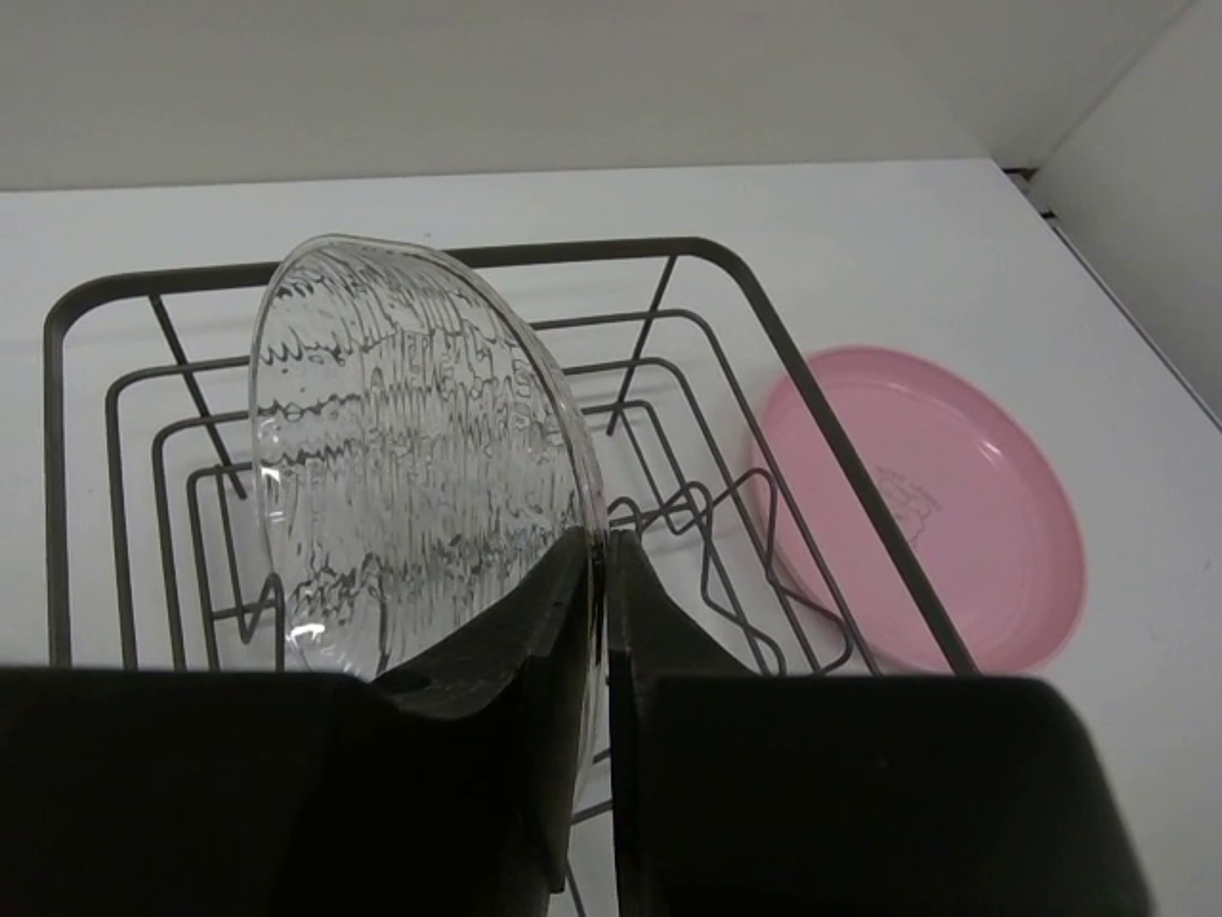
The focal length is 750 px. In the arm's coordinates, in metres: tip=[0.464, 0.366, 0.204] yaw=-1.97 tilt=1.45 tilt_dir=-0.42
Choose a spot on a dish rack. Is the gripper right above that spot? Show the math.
Dish rack: at (680, 488)
Going straight down, the gripper lands at: (511, 742)
Offset right in the image ≈ 0.074 m
Offset up in the image ≈ 0.127 m
Image right, in the arm's axes = (cos(yaw), sin(yaw)) = (cos(-1.97), sin(-1.97)) = (-0.389, -0.921)
Image up, in the arm's axes = (-sin(yaw), cos(yaw)) = (0.921, -0.389)
Move = offset right × image right + offset up × image up = 0.074 × (-0.389, -0.921) + 0.127 × (0.921, -0.389) = (0.088, -0.118) m
New position = tip + move = (0.464, 0.366) + (0.088, -0.118) = (0.552, 0.248) m
Distance to move = √(0.088² + (-0.118)²) = 0.147 m
Lined up (within 0.02 m)? 0.147 ≥ 0.02, so no
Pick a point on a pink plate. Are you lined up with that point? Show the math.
Pink plate: at (978, 501)
Going straight down, the gripper lands at: (511, 742)
Offset right in the image ≈ 0.258 m
Offset up in the image ≈ 0.150 m
Image right, in the arm's axes = (cos(yaw), sin(yaw)) = (cos(-1.97), sin(-1.97)) = (-0.389, -0.921)
Image up, in the arm's axes = (-sin(yaw), cos(yaw)) = (0.921, -0.389)
Move = offset right × image right + offset up × image up = 0.258 × (-0.389, -0.921) + 0.150 × (0.921, -0.389) = (0.038, -0.296) m
New position = tip + move = (0.464, 0.366) + (0.038, -0.296) = (0.502, 0.070) m
Distance to move = √(0.038² + (-0.296)²) = 0.298 m
Lined up (within 0.02 m)? 0.298 ≥ 0.02, so no
